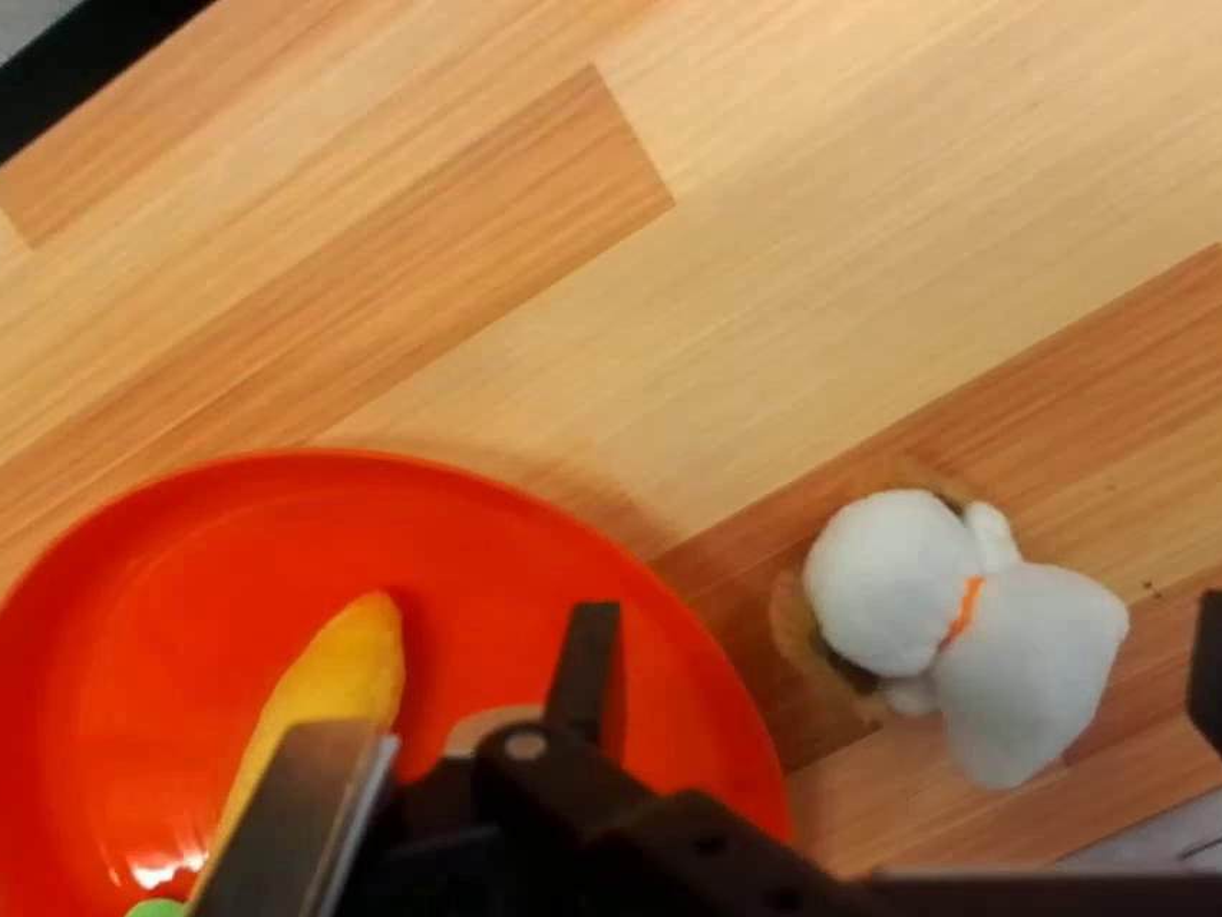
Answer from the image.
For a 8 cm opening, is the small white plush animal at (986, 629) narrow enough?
Yep
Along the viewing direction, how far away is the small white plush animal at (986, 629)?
19.4 cm
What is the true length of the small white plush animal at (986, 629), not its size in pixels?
6.2 cm
